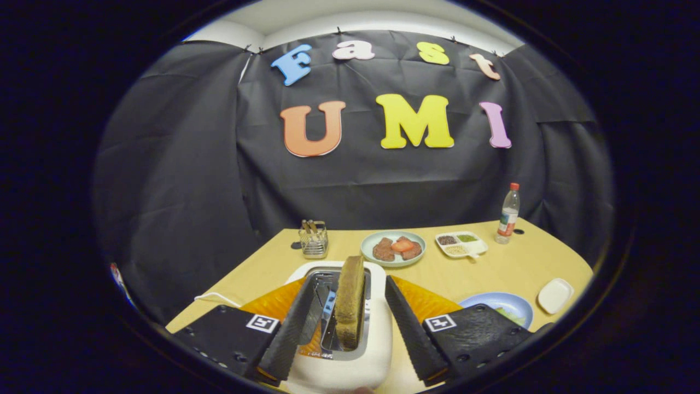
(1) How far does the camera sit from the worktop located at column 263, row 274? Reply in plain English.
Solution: Somewhere near 0.399 m.
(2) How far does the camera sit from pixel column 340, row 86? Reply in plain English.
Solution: Somewhere near 0.704 m.
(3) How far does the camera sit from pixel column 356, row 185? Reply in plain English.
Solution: Somewhere near 0.797 m.
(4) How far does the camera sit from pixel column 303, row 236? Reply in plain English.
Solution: Somewhere near 0.492 m.
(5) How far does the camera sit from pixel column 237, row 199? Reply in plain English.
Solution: Somewhere near 0.724 m.
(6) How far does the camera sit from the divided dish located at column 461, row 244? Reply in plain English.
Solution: Somewhere near 0.479 m.
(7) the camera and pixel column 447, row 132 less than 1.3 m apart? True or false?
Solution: true
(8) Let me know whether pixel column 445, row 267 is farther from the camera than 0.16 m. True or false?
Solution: true
